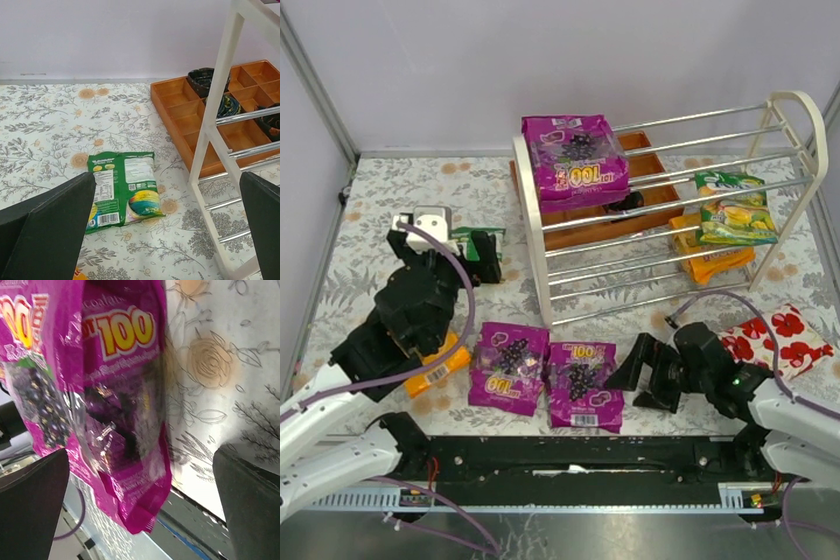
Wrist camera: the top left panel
Q: How far does the hand need to go straight ahead to be even with the green-white bag seen at [125, 189]? Measure in cm.
A: 14.0cm ahead.
Q: What lateral correction lines the TCP up with the green-white bag seen at [125, 189]? Measure in cm.
A: Just about 8.1cm to the left.
